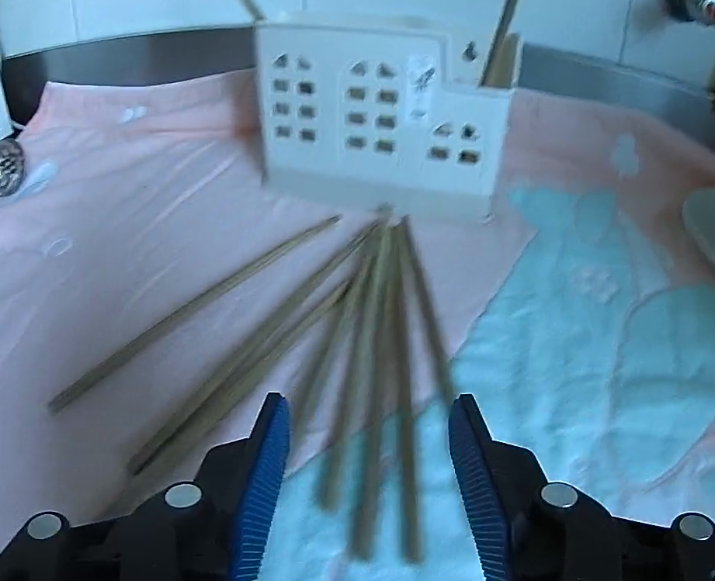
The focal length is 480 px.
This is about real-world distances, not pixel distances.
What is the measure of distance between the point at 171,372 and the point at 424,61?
245mm

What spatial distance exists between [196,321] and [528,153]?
349mm

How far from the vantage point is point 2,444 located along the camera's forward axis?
193mm

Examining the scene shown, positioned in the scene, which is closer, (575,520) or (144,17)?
(575,520)

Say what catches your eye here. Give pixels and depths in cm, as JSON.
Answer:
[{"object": "white holder", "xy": [383, 123], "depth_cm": 32.4}]

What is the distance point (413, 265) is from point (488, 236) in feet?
0.240

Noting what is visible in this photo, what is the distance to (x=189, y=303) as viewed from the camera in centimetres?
27.5

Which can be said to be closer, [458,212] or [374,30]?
[374,30]

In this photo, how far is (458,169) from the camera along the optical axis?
0.334 m

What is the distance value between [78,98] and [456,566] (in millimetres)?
636

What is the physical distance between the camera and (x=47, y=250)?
32.2 centimetres

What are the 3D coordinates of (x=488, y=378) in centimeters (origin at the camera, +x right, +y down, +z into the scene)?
(6.9, 4.6, 24.1)

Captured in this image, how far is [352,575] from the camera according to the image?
16.4cm

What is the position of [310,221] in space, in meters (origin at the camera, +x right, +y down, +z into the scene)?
(-0.035, -0.051, 0.353)

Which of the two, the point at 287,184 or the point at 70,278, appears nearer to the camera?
the point at 70,278

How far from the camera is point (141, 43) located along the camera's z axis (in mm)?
468

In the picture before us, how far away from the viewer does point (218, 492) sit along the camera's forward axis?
3.18 inches

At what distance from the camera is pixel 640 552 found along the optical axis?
6.3 cm
